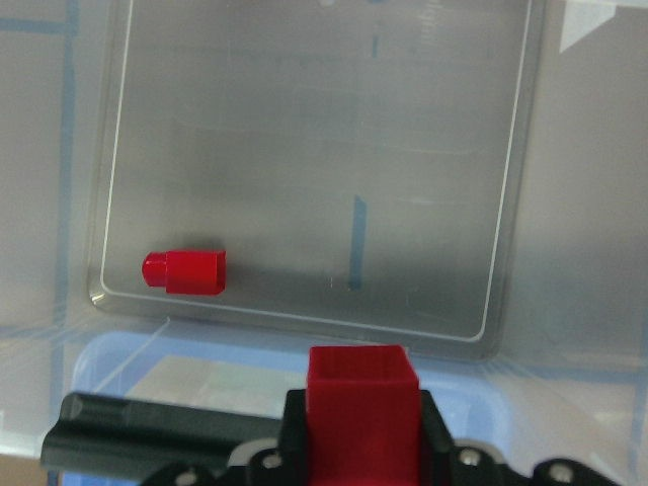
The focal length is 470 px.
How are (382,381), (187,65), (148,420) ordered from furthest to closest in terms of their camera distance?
(187,65)
(148,420)
(382,381)

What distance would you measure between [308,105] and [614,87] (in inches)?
8.78

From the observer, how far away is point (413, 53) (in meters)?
0.36

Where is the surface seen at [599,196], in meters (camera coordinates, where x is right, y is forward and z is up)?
(0.198, 0.340, 0.033)

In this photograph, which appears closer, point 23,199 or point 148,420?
point 148,420

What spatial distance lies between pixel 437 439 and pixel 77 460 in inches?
6.63

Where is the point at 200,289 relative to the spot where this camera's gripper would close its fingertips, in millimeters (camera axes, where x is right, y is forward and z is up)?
(-105, 181, 25)

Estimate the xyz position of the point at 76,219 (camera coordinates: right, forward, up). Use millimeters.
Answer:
(-202, 375, 19)

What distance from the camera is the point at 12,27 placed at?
369mm

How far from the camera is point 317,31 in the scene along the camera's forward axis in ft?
1.19

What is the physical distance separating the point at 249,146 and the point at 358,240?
0.11 meters

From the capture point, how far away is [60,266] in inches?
14.85

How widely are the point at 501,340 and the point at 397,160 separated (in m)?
0.17

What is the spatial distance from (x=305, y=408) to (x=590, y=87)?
1.055 ft

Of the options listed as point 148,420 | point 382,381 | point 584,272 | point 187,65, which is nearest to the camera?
point 382,381

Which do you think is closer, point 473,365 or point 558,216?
point 558,216

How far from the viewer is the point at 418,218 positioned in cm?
37.0

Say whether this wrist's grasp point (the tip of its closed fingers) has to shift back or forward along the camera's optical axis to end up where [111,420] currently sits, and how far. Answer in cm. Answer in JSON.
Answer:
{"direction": "forward", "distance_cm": 5.2}

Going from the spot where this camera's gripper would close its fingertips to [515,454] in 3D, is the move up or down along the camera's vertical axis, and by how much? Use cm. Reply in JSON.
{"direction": "down", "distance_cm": 6.3}

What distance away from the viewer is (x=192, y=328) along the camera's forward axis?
1.205 feet

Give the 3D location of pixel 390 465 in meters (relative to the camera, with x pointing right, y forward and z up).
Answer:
(0.018, 0.135, -0.064)

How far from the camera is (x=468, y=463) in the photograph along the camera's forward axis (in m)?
0.11

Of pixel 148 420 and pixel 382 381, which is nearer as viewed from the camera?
pixel 382 381

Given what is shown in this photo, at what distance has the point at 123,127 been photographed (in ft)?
1.22

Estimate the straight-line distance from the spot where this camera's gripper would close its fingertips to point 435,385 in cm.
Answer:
19.2

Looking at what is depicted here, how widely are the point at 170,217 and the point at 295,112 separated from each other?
12.9 centimetres

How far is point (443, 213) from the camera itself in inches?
14.54
